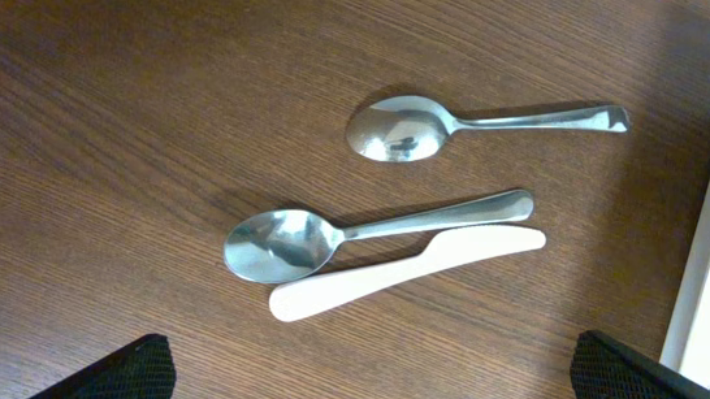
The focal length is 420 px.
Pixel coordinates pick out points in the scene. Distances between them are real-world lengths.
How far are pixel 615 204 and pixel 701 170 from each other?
70 millimetres

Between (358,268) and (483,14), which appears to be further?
(483,14)

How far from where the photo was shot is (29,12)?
0.887ft

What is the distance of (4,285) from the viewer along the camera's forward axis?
245 millimetres

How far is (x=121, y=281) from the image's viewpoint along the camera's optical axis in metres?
0.248

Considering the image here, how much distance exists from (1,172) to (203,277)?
0.434 feet

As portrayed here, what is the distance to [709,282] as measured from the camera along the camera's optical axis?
0.213 meters

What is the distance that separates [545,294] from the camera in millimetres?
259

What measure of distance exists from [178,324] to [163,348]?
0.169 meters

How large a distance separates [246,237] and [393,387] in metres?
0.123

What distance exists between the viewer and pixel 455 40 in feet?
0.924

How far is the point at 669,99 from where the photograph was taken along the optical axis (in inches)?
11.16

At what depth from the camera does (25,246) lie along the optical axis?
24.9cm

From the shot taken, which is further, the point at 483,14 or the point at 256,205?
the point at 483,14

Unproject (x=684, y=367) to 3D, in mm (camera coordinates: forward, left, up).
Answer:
(207, -171, -87)

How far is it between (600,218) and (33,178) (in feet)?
1.150

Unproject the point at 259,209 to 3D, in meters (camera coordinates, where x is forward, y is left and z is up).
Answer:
(0.258, 0.057, -0.006)

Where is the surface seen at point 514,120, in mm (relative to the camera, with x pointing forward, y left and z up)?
(273, -105, 52)

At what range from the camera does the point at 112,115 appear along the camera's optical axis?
0.263 metres

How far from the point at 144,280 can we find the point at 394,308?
147mm
